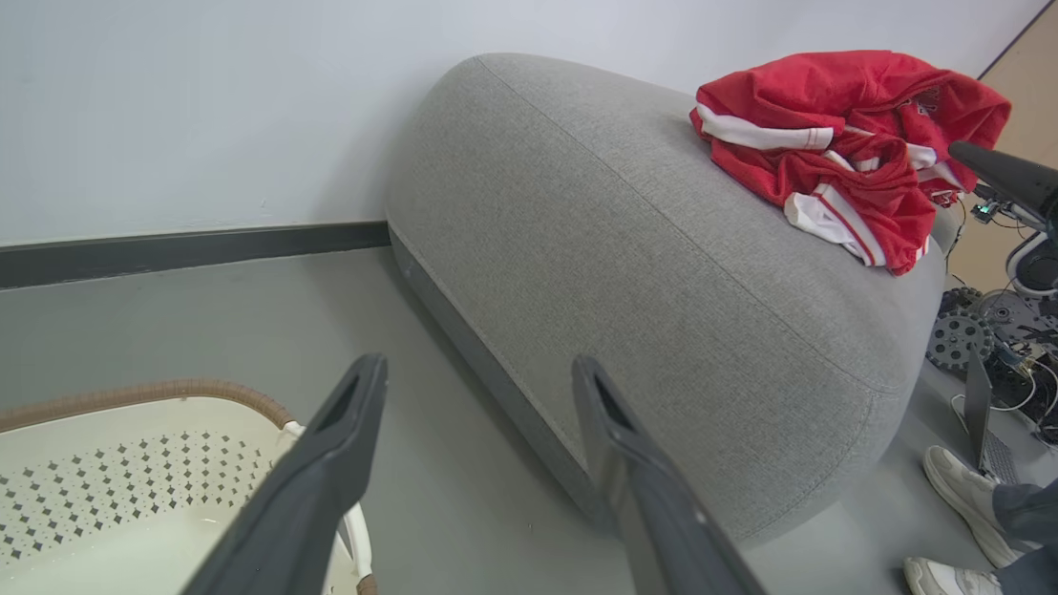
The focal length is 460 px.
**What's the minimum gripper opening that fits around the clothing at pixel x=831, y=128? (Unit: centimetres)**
To fit around the clothing at pixel x=831, y=128, the fingers should spread 20.9 cm.

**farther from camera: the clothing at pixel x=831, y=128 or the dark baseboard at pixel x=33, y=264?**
Seen from the camera, of the clothing at pixel x=831, y=128 and the dark baseboard at pixel x=33, y=264 the further one is the dark baseboard.

